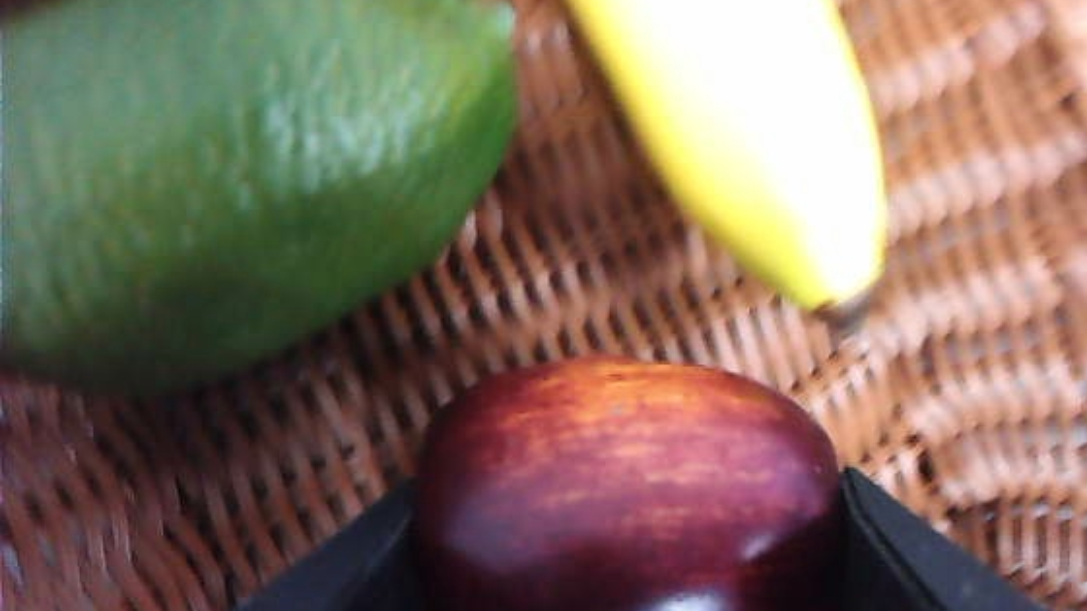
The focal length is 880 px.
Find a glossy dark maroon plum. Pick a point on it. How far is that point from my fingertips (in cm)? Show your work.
Where the fingertips would meet: pixel (643, 499), depth ≈ 12.3 cm
Glossy dark maroon plum: pixel (631, 520), depth ≈ 9.6 cm
Ahead = object depth − fingertip depth = 9.6 − 12.3 = -2.7 cm
Right of the fingertips ≈ -0.1 cm
Down from the fingertips ≈ -0.4 cm
Distance = √(ahead² + right² + down²) = √((-2.7)² + (-0.1)² + (-0.4)²) = 2.7 cm
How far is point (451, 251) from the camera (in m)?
0.161
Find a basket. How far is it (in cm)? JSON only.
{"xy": [1037, 385], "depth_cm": 15.5}
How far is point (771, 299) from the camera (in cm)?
17.3
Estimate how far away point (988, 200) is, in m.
0.149
